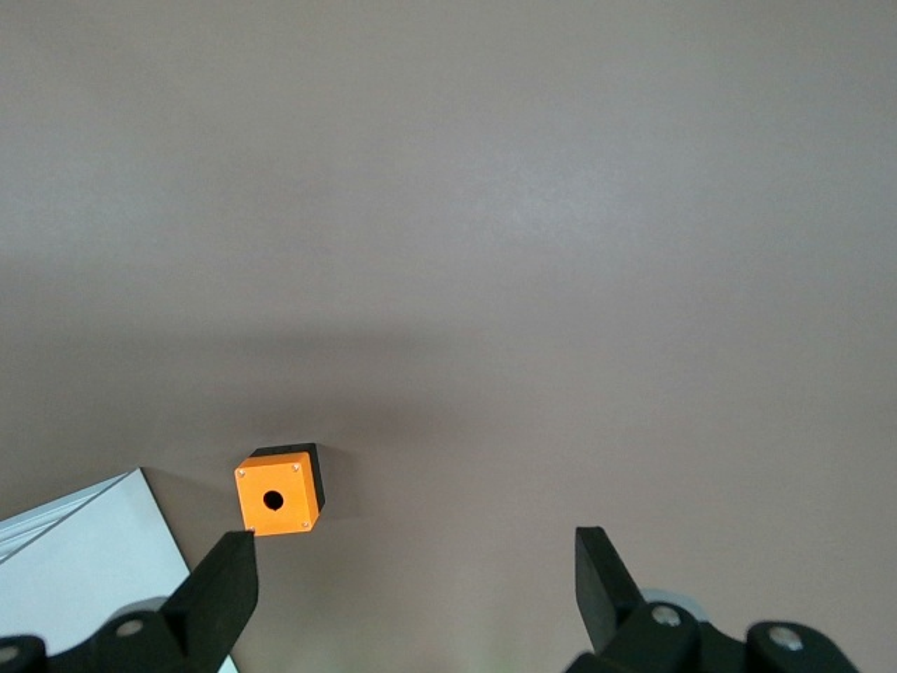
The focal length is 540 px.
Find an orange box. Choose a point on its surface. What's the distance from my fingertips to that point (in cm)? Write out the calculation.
Where the fingertips would meet: pixel (416, 536), depth ≈ 16.4 cm
Orange box: pixel (278, 480), depth ≈ 57.0 cm
Forward = object depth - fingertip depth = 57.0 - 16.4 = 40.6 cm
Right of the fingertips ≈ -17.2 cm
Down from the fingertips ≈ 8.9 cm
Total distance = sqrt(forward^2 + right^2 + down^2) = sqrt(40.6^2 + (-17.2)^2 + 8.9^2) = 45.0 cm
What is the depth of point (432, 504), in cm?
64.2
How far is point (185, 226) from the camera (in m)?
0.592
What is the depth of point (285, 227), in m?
0.591
